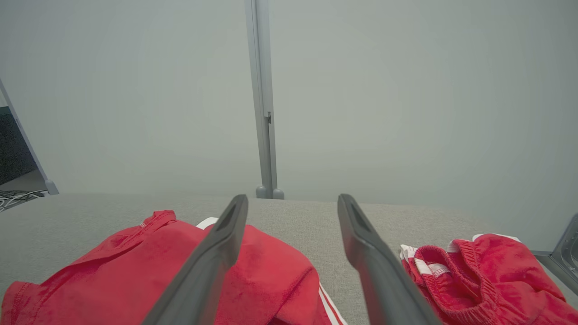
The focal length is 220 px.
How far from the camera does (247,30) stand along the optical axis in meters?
0.62

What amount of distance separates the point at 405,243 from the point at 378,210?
11.2 centimetres

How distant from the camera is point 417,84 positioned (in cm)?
58.6

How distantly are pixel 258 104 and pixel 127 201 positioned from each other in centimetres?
43.9

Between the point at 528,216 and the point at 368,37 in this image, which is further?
the point at 528,216

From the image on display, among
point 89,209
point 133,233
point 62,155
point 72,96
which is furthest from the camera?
point 62,155

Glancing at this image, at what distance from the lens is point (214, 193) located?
2.810 ft

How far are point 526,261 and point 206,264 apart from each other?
0.36 meters

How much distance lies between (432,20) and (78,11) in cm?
103.1

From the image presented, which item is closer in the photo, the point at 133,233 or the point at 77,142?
the point at 133,233

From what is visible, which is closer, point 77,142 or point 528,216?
point 528,216

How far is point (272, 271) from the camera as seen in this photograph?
0.18 meters

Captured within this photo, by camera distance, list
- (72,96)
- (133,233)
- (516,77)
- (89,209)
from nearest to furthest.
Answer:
(133,233) < (89,209) < (516,77) < (72,96)

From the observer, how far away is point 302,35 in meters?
0.59

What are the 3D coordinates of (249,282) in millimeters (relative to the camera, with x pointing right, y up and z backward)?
(-29, -78, -169)

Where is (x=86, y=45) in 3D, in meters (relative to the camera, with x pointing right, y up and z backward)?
(-0.661, 0.441, -0.700)

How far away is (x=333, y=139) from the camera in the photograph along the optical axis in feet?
2.25

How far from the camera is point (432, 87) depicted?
22.97 inches

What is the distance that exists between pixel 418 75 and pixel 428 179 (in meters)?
0.31

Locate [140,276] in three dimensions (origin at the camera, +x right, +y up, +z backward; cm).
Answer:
(-15.8, -10.4, -23.5)

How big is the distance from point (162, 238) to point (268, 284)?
0.525 ft

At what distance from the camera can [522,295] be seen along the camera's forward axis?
196 millimetres

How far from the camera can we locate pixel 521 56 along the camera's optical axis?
1.692 feet
